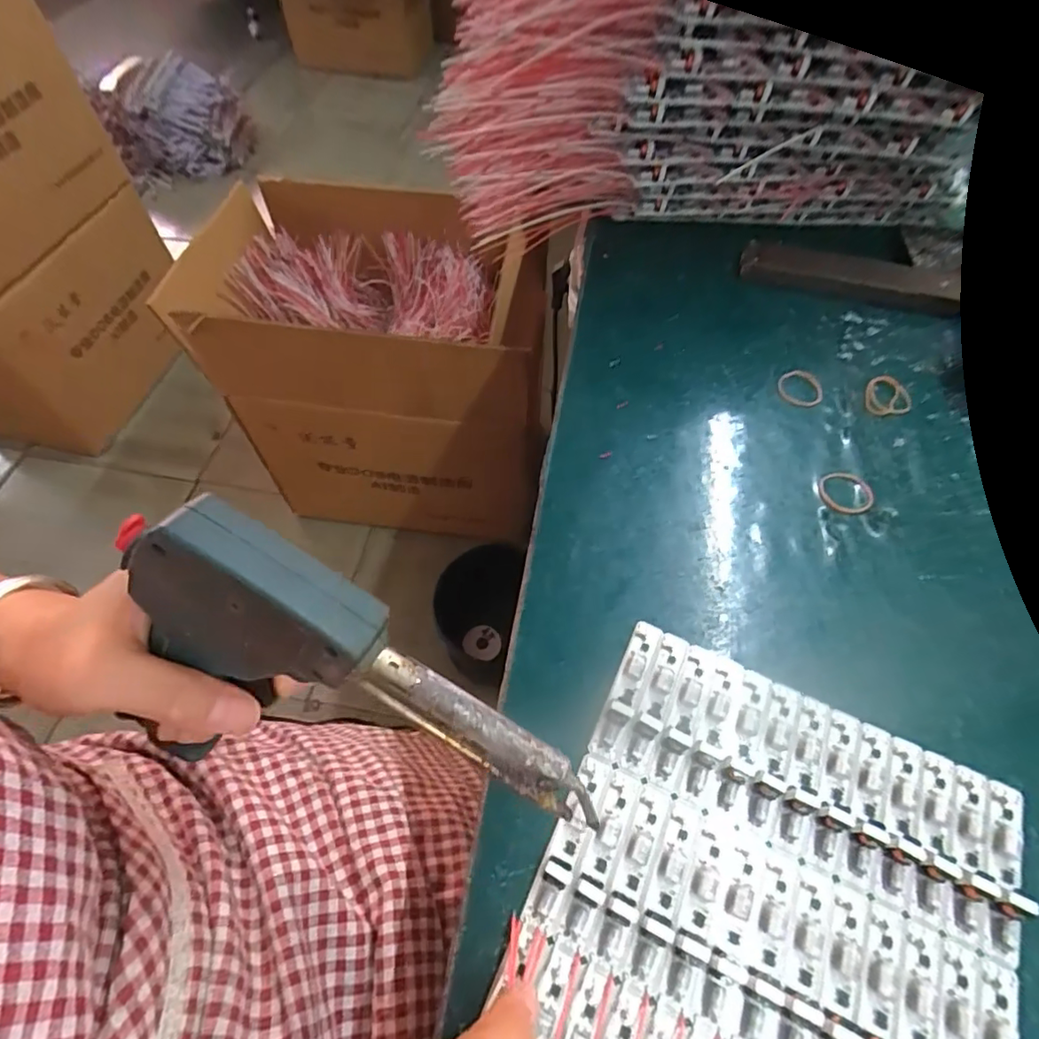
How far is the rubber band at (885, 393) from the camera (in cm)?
39.1
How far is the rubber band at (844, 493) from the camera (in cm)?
34.6
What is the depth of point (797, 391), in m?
0.391
